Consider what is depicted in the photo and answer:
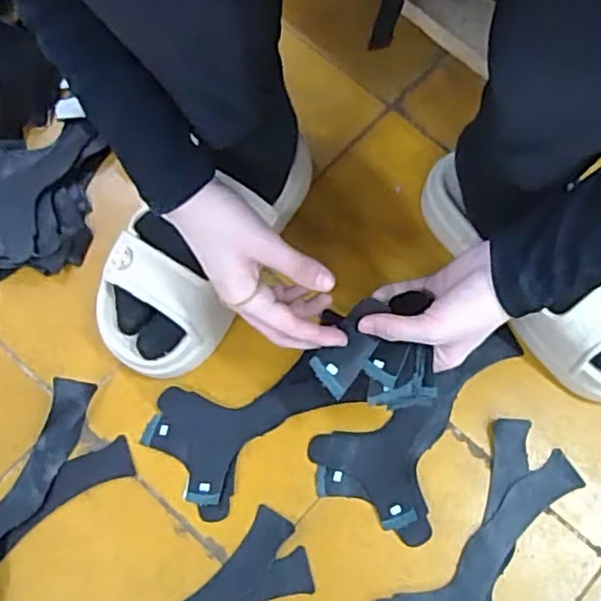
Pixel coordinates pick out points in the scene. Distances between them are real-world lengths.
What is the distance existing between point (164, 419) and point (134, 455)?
1.46 inches

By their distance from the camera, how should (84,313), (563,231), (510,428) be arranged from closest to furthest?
(563,231) < (510,428) < (84,313)

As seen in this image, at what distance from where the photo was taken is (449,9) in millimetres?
538

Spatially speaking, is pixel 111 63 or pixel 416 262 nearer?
pixel 111 63

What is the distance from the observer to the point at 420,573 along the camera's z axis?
0.475m

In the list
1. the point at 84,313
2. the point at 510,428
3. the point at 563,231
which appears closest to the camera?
the point at 563,231

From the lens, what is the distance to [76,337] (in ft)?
1.872

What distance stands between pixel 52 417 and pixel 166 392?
0.089 metres

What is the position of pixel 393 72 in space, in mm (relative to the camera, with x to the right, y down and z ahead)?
(93, -216, 664)

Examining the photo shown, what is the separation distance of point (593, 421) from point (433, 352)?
0.532 ft

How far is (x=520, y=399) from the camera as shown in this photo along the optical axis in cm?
52.9

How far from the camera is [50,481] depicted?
0.521 meters

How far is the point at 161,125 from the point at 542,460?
375 millimetres

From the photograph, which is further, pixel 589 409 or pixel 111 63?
pixel 589 409

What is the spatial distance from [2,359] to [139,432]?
0.460 feet

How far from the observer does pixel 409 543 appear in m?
0.485

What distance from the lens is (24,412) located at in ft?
1.795

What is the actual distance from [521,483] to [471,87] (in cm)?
37.4

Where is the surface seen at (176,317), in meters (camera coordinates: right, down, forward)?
(-0.095, 0.016, 0.516)

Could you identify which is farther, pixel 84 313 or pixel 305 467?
pixel 84 313

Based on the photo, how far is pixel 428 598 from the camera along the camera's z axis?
18.39 inches

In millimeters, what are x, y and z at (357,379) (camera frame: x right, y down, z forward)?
(42, 59, 470)

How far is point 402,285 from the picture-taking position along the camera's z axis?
50.2 centimetres
